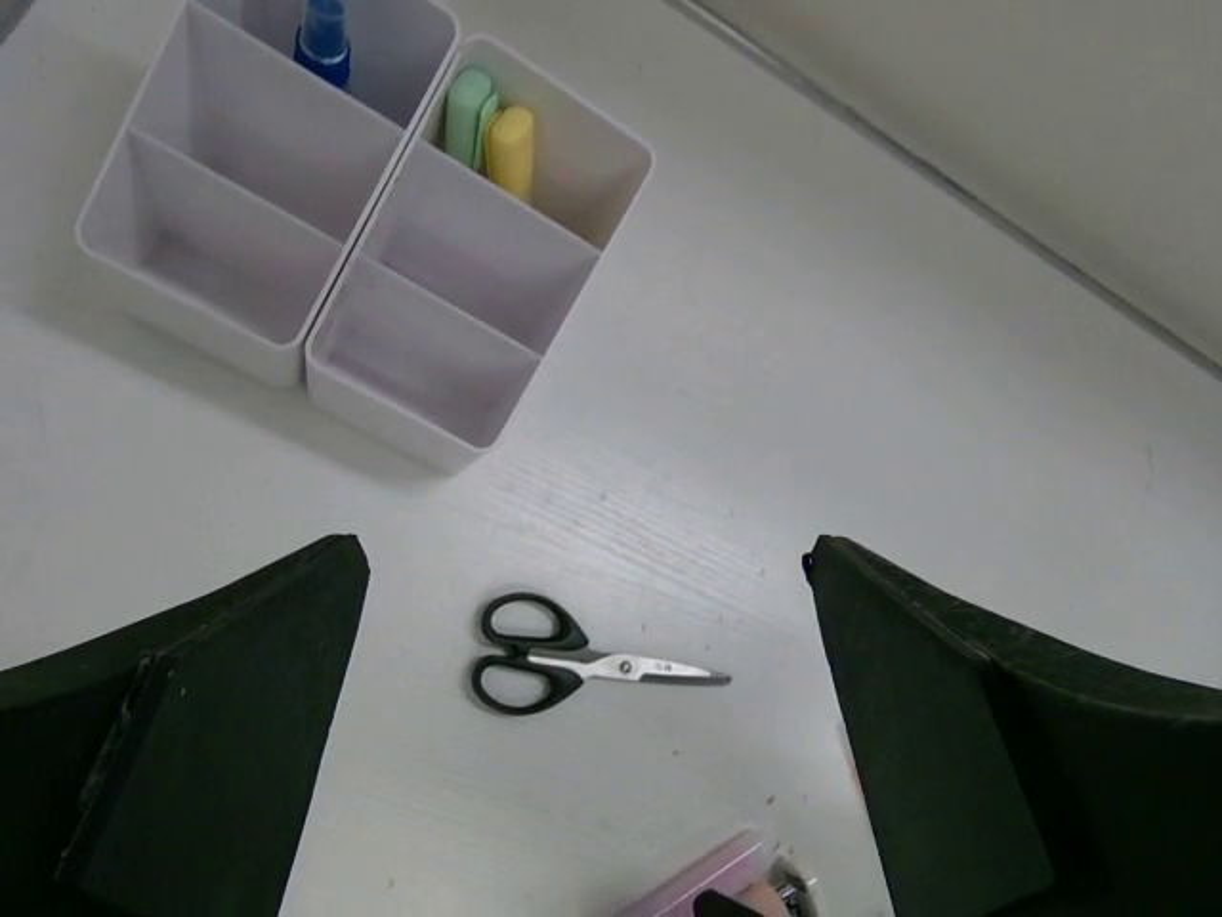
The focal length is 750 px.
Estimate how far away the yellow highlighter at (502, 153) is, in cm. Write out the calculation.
Actual size: about 2.2 cm
Edge pixels: (485, 153), (533, 153)
Size in pixels = 533 - 485 = 48 px
Distance from the camera = focal length * actual size / size in pixels = 750 * 2.2 / 48 = 34.4 cm
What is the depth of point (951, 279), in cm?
59.4
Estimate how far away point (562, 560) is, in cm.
42.4
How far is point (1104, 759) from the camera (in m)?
0.062
